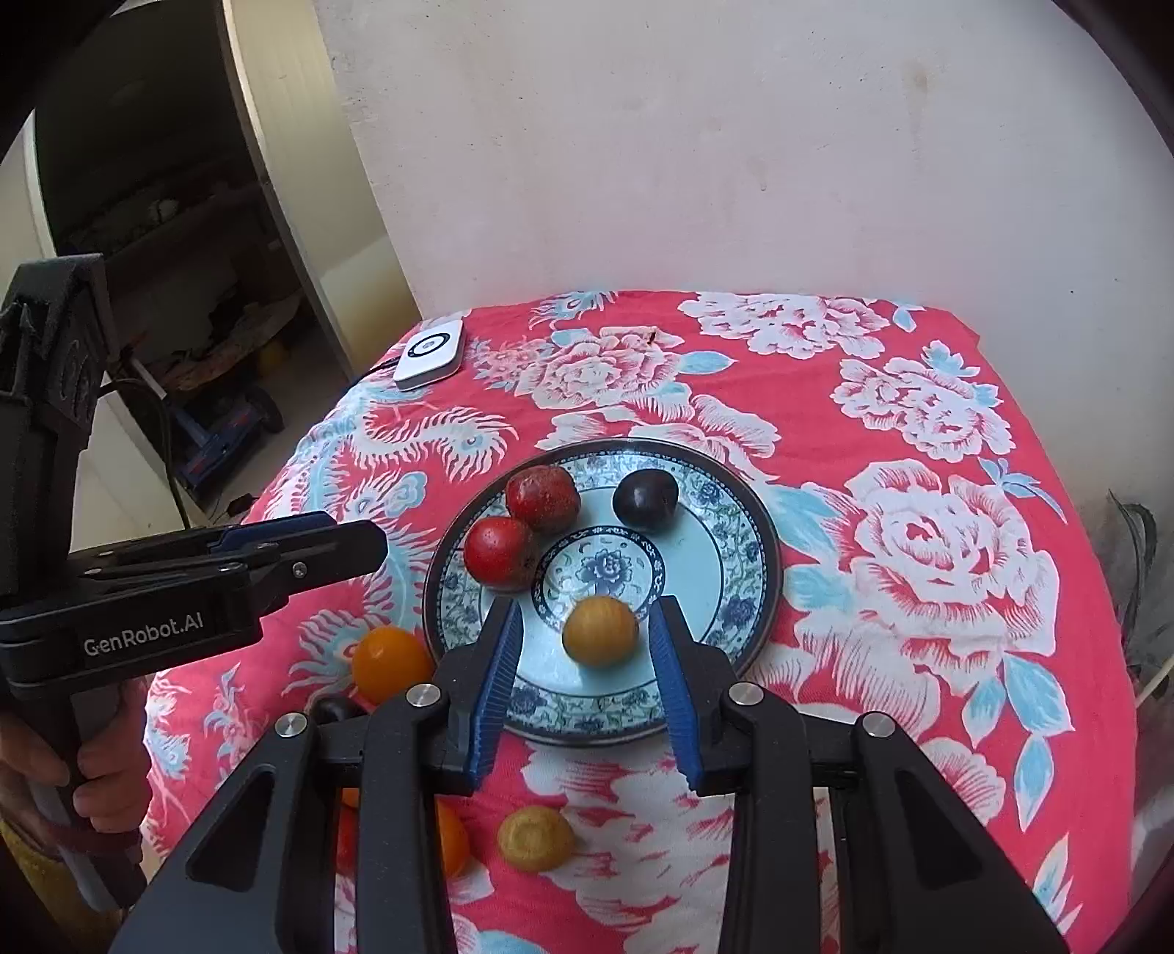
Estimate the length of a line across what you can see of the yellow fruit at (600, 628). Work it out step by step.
True size ≈ 2.5 cm
Opposite edges: (600, 595), (600, 668)
Size in the image = 668 - 595 = 73 px
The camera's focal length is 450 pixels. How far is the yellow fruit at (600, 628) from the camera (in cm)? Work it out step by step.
Distance = focal length * true size / size in the image = 450 * 2.5 / 73 = 15.4 cm
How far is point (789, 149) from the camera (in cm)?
25.2
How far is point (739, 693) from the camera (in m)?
0.08
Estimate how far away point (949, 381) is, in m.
0.23
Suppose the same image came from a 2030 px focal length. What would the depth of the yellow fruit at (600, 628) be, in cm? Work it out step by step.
Distance = focal length * true size / size in the image = 2030 * 2.5 / 73 = 69.5 cm
